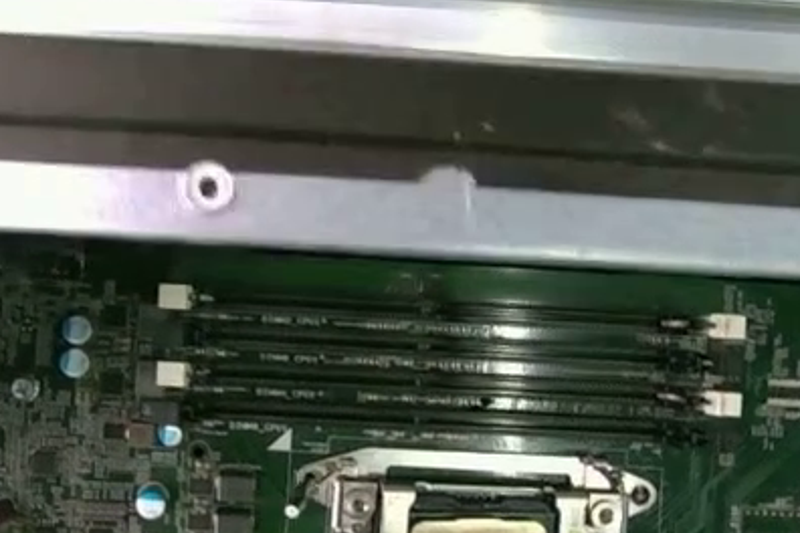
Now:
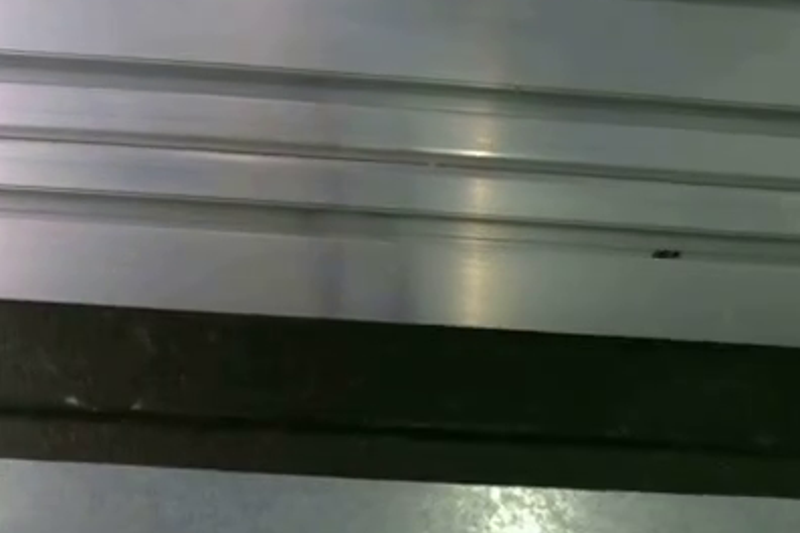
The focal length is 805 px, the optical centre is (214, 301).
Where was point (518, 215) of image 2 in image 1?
hidden
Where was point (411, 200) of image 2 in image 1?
hidden
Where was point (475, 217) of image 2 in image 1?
hidden
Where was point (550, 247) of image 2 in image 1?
hidden
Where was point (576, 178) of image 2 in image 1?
hidden
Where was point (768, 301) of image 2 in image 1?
out of view
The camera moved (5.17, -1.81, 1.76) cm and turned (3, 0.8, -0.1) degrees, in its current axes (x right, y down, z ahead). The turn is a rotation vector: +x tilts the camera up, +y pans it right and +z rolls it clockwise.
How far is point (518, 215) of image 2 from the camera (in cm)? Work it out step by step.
Match in image 1: hidden, so can't triangulate
Depth by eye: about 24.4 cm
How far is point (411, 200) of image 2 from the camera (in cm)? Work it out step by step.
Match in image 1: hidden, so can't triangulate
Depth by eye: about 24.2 cm
